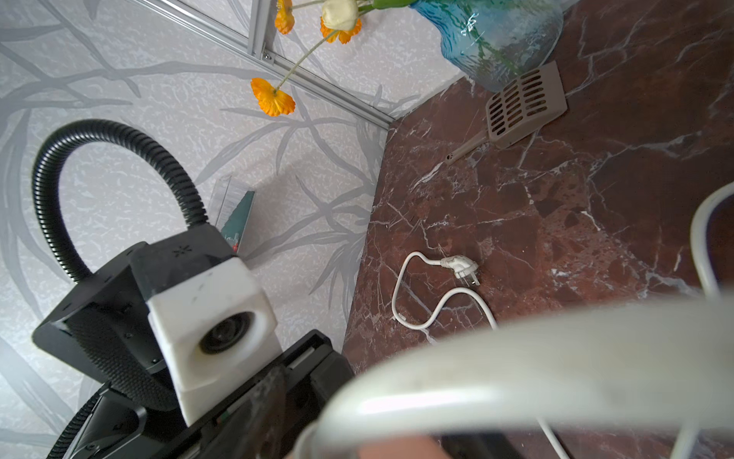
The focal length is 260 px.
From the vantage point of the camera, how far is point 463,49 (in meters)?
0.38

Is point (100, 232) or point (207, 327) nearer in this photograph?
point (207, 327)

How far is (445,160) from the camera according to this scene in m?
0.52

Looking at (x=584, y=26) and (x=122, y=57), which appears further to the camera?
(x=122, y=57)

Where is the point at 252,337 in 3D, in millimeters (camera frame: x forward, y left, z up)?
(97, 44, -38)

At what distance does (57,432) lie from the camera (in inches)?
18.97

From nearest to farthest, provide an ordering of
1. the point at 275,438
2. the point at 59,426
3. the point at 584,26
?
the point at 275,438, the point at 584,26, the point at 59,426

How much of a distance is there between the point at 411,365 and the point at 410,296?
1.477 ft

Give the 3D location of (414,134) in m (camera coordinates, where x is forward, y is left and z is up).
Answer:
(0.639, -0.115, 0.217)

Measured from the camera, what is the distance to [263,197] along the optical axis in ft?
2.13

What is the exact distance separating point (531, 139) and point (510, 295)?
204 mm

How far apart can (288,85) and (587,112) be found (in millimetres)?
627

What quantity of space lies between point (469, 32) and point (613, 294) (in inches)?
13.56

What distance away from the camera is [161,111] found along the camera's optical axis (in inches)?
21.60

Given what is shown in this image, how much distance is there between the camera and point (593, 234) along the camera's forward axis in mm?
285

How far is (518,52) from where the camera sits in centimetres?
37.4

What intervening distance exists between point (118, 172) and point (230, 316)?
2.121 feet

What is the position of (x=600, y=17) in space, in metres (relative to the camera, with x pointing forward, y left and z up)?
(0.330, -0.287, 0.242)

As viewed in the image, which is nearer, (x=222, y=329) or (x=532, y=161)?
(x=222, y=329)

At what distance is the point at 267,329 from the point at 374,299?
0.54 metres

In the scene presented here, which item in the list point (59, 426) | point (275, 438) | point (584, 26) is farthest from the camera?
point (59, 426)

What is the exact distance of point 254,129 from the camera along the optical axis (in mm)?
637

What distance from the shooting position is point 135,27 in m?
0.53
